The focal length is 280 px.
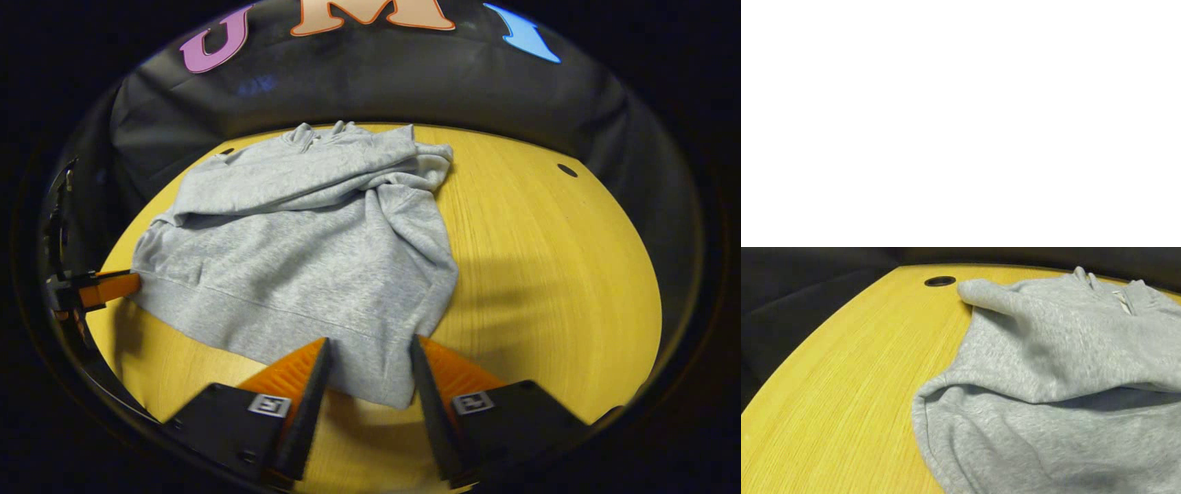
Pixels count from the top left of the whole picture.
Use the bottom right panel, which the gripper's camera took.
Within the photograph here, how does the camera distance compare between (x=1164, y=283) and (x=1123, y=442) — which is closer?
(x=1123, y=442)

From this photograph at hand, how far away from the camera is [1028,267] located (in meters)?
0.537

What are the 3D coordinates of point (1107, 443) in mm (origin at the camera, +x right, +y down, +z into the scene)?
(100, 54, 161)

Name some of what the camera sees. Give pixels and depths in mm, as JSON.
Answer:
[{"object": "grey garment", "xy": [1113, 437], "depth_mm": 163}, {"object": "yellow table", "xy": [823, 463], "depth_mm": 176}]

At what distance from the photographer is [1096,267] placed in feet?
1.599

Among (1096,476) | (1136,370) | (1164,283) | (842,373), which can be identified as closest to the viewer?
(1096,476)

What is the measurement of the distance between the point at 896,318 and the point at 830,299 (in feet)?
1.042

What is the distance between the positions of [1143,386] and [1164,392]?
0.030 meters

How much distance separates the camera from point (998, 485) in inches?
5.63

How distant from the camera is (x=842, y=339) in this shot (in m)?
0.332

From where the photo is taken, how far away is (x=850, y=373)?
264 mm

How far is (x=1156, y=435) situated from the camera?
0.511 feet

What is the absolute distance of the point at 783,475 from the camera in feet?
0.551

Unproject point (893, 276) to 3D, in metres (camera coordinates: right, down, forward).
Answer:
(-0.150, -0.231, 0.548)

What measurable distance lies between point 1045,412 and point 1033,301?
11.1cm

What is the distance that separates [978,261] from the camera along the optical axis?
0.550 metres

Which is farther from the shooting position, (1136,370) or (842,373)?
(842,373)

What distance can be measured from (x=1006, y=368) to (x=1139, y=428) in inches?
4.85
